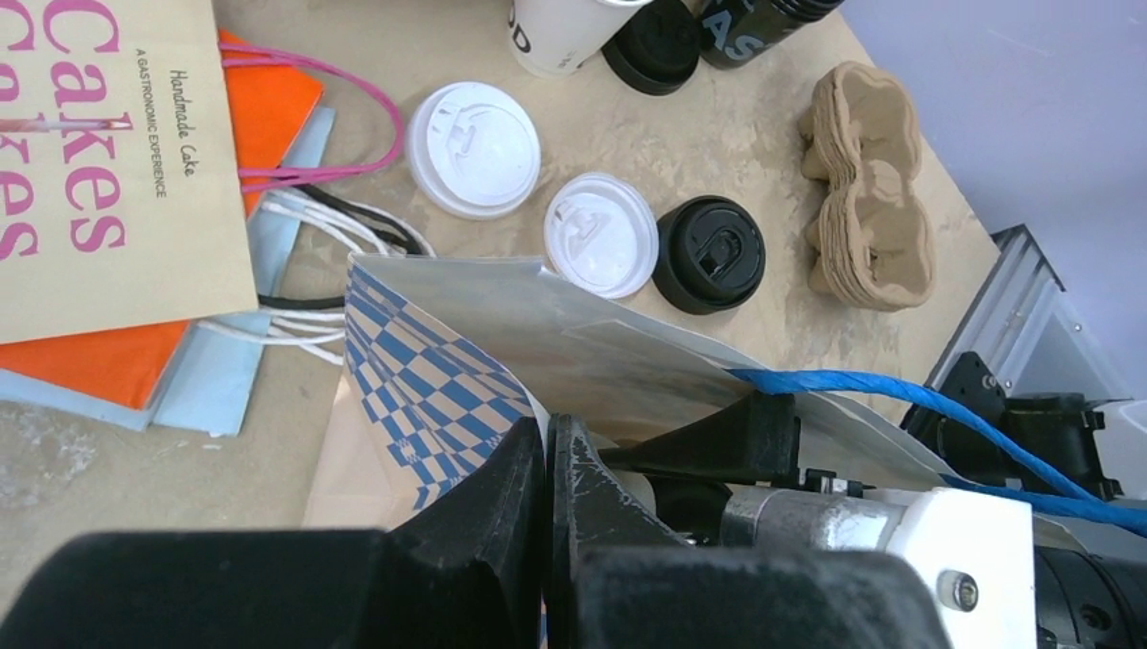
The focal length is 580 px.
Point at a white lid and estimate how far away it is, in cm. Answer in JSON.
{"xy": [599, 215], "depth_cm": 43.1}
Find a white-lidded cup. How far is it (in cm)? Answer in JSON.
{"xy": [559, 27], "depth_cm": 37.9}
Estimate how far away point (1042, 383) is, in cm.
64.0
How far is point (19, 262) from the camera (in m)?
0.271
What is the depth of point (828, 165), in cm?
49.6
